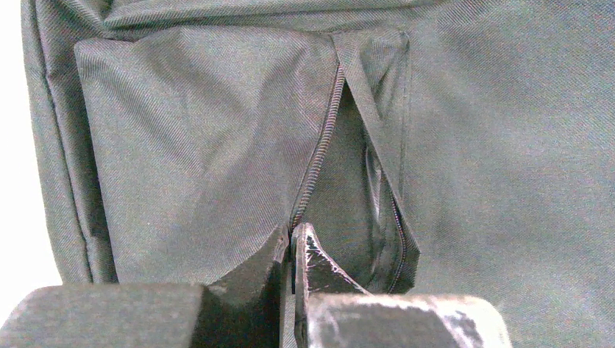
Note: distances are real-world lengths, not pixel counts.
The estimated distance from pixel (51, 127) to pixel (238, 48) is 13.0 centimetres.
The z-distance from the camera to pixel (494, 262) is 21.0 centimetres.
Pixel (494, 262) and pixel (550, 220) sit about 4.4 centimetres from each other.
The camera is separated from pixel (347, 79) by 19.4 centimetres.
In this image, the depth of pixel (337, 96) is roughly 19.3 centimetres.
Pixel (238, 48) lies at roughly 19.2 centimetres from the camera.
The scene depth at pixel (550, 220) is 20.0 centimetres.
